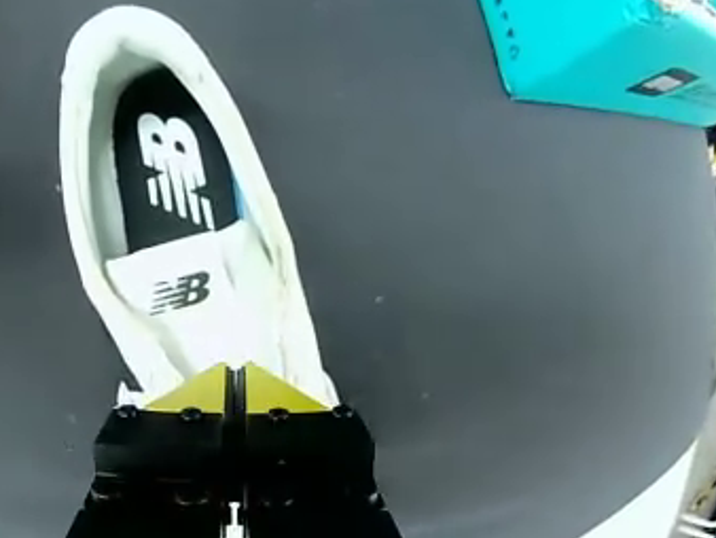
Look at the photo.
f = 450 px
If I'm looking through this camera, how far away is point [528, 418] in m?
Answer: 0.317 m
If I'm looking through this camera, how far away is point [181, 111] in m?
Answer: 0.183 m
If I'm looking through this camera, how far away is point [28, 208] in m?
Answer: 0.199 m
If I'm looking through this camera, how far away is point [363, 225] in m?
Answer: 0.267 m
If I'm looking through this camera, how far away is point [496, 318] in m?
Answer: 0.302 m
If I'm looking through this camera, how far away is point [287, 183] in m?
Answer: 0.251 m
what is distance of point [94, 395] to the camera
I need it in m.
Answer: 0.214 m
